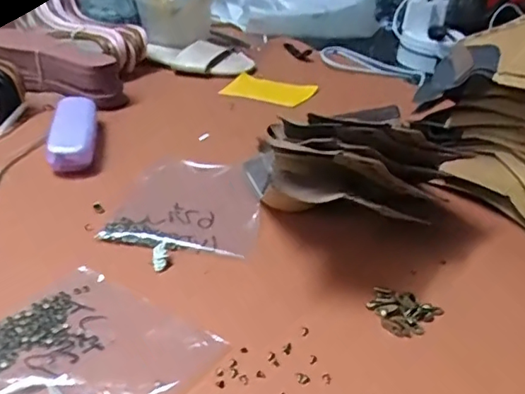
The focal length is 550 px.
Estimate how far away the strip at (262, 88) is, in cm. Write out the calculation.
Opposite edges: (228, 84), (311, 98)
Real size ≈ 11.8 cm
Apparent size = sqrt((311 - 228)^2 + (98 - 84)^2) = 84 px
Distance from the camera = focal length * real size / apparent size = 550 * 11.8 / 84 = 77.3 cm
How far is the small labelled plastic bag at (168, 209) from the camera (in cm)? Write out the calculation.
Opposite edges: (96, 235), (259, 209)
Real size ≈ 15.9 cm
Apparent size = sqrt((259 - 96)^2 + (235 - 209)^2) = 165 px
Distance from the camera = focal length * real size / apparent size = 550 * 15.9 / 165 = 53.0 cm
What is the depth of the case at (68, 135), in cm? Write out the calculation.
Opposite edges: (73, 96), (69, 174)
Real size ≈ 8.7 cm
Apparent size = sqrt((73 - 69)^2 + (174 - 96)^2) = 78 px
Distance from the camera = focal length * real size / apparent size = 550 * 8.7 / 78 = 61.3 cm
